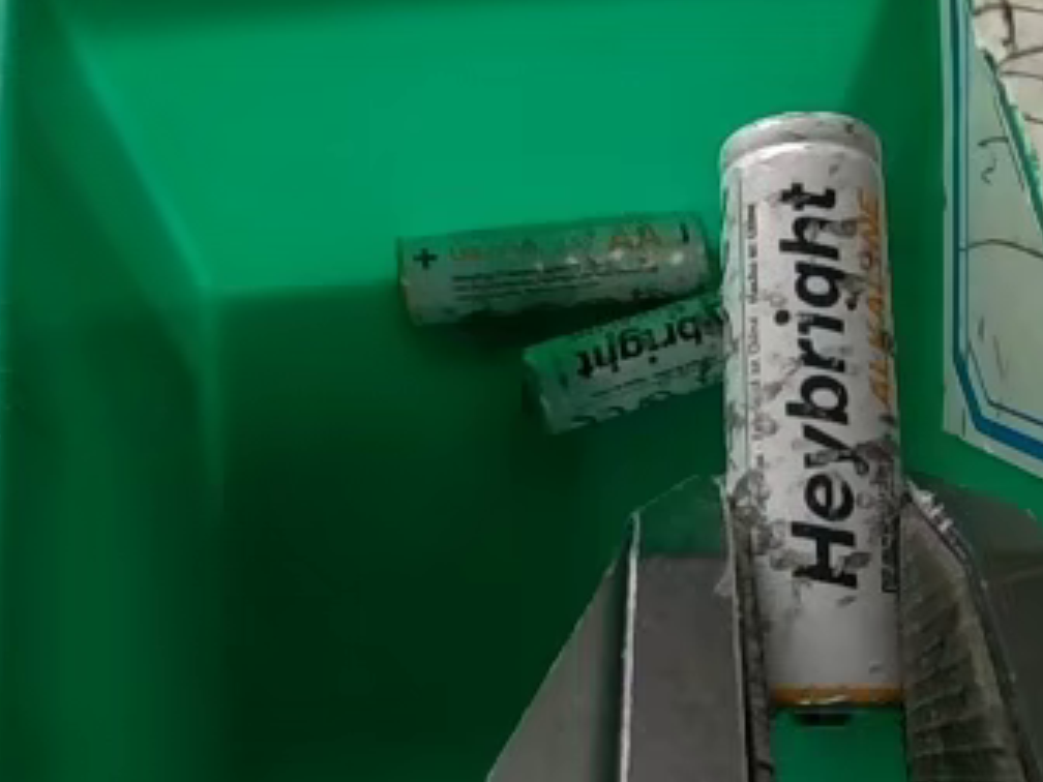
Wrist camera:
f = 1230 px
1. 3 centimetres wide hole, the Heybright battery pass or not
Yes
